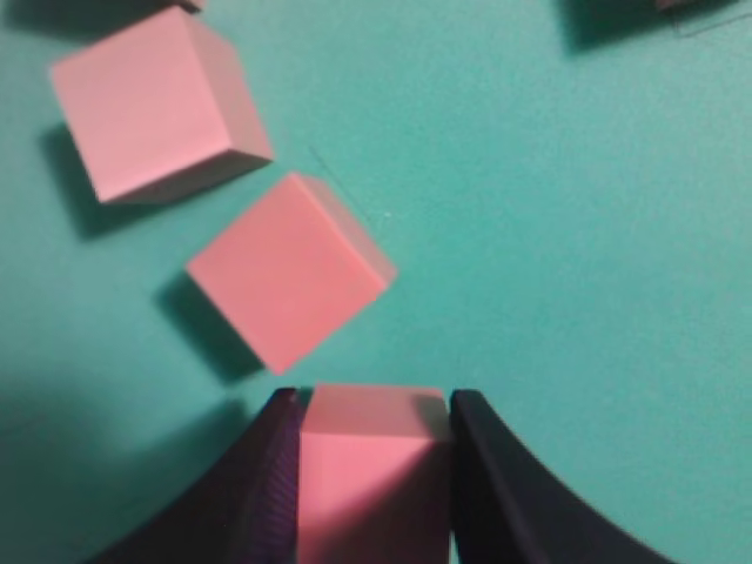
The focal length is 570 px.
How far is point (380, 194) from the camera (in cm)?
15.0
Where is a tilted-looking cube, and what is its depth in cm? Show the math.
Position in the image: (374, 441)
Edges: (300, 474), (449, 474)
Span in the image = 449 - 300 = 149 px
Physical span ~ 2.7 cm
Distance = focal length * physical span / span in the image = 570 * 2.7 / 149 = 10.3 cm
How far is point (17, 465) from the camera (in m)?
0.17
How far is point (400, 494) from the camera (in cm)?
10.5
